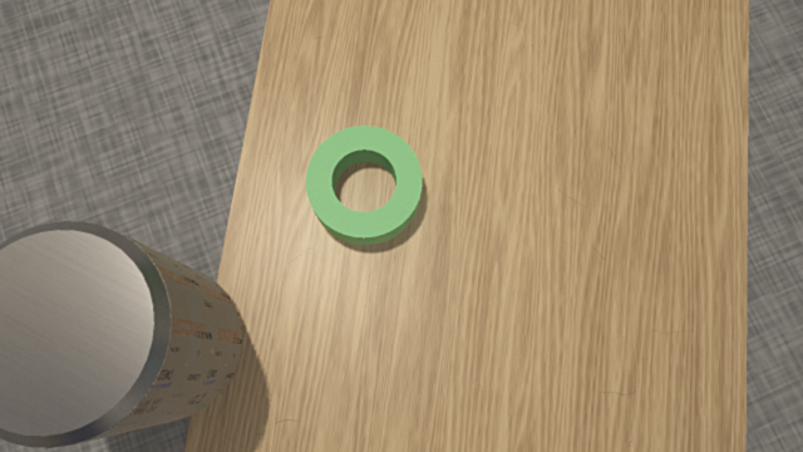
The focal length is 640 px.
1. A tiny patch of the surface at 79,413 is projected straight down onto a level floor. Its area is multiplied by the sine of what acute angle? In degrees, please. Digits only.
90
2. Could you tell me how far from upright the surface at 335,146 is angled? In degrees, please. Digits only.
90
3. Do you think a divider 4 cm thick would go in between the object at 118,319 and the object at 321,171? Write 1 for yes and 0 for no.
1
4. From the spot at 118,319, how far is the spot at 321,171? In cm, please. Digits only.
13
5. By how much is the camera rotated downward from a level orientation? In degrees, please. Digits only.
77
